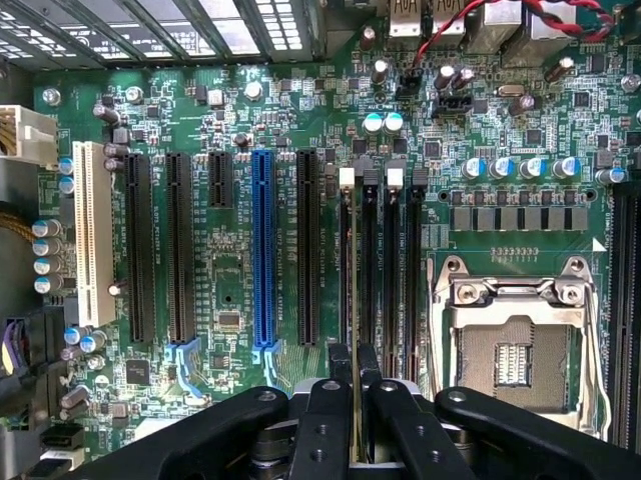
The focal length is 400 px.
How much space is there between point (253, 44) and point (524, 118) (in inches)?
4.97

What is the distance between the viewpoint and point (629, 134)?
0.177 meters

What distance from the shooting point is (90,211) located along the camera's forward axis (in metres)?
0.180

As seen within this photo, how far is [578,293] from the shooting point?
0.176 m

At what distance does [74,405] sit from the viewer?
0.194 meters

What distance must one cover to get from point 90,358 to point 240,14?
0.175 metres

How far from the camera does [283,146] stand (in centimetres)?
18.7

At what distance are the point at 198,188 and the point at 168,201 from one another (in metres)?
0.016

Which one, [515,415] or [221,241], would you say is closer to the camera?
[515,415]

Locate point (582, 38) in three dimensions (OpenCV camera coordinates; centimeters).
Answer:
(11.7, -9.2, 17.4)

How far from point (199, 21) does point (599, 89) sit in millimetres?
176

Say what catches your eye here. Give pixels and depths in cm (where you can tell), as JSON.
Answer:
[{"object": "white clip", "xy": [347, 177], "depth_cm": 16.7}, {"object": "ram", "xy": [353, 269]}, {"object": "green motherboard", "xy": [230, 289], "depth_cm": 19.2}]

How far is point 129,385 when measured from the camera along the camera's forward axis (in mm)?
199

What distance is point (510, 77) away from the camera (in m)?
0.179

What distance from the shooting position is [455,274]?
0.184m

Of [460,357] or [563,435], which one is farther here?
[460,357]

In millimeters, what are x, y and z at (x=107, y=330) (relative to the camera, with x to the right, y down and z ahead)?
(-107, 44, 198)

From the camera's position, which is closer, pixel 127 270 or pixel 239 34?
pixel 239 34
